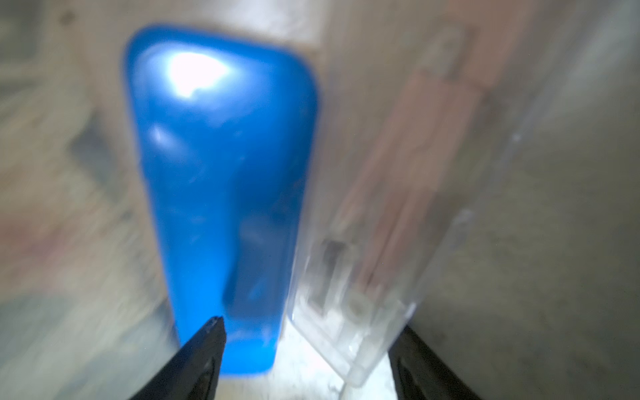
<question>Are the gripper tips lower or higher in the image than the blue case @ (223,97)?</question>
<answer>Lower.</answer>
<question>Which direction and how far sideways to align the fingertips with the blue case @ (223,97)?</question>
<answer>Left 27 millimetres.</answer>
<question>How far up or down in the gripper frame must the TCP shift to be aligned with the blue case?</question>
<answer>Up 83 millimetres.</answer>
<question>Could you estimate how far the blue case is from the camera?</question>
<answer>67 millimetres.</answer>
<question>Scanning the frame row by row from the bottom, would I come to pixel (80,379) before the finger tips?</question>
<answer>Yes.</answer>
